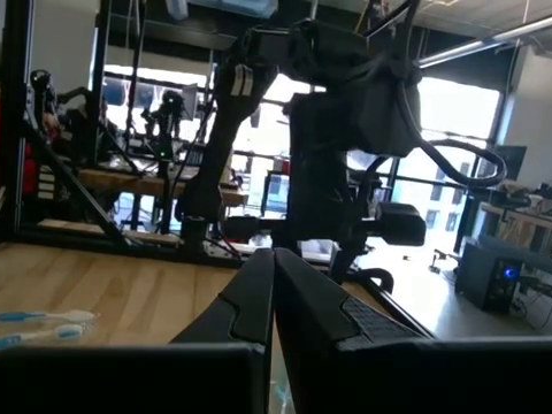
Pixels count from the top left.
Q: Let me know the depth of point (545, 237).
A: 11.1 feet.
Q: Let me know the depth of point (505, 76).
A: 15.6 feet.
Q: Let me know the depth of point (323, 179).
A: 1.1 feet.
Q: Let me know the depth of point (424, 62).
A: 14.7 feet.
